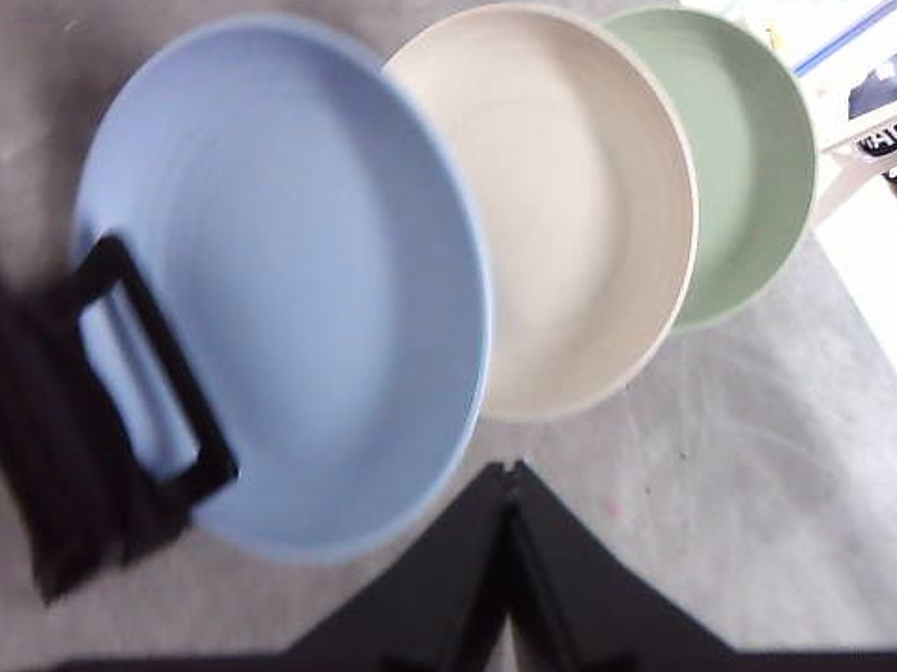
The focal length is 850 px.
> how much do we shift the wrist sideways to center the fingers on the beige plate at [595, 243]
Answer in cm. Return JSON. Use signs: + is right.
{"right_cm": 4.3}
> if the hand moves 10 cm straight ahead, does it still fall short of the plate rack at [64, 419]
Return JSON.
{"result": true}
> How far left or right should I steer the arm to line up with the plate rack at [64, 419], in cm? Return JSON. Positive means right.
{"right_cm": -17.4}
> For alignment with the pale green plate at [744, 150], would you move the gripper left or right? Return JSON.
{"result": "right"}
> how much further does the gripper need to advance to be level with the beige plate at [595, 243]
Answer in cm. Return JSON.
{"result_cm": 29.8}
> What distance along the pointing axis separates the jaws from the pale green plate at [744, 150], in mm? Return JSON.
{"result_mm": 414}
